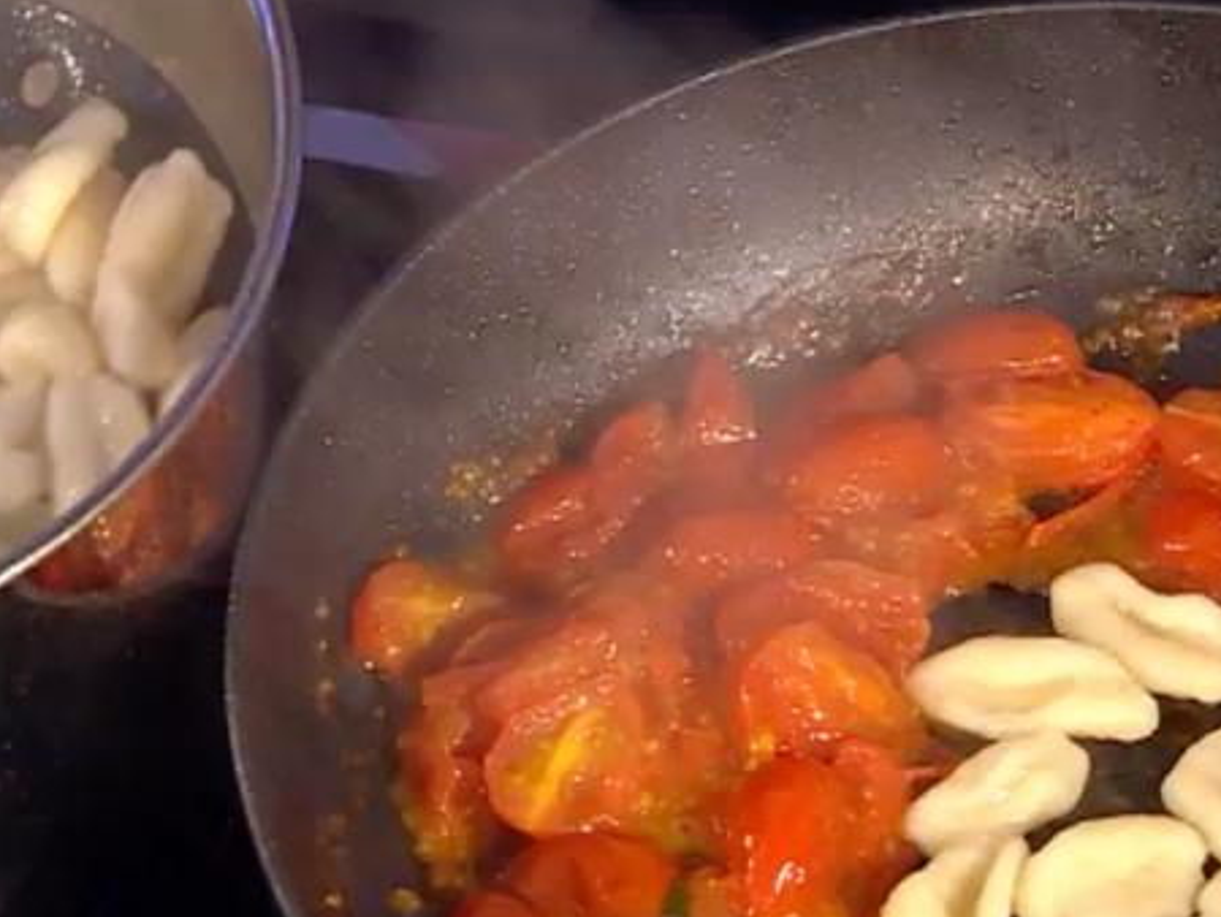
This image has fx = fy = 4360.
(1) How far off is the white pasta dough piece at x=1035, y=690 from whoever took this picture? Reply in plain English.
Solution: Depth: 60.7 cm.
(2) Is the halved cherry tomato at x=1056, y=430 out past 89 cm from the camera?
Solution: no
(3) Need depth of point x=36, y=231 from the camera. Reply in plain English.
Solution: Approximately 60.9 cm.
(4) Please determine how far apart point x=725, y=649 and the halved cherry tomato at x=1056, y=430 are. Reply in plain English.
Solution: Looks like 6.4 cm.
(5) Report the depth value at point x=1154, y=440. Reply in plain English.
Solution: Its depth is about 63.8 cm.
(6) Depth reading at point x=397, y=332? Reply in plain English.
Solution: Estimated at 63.3 cm.
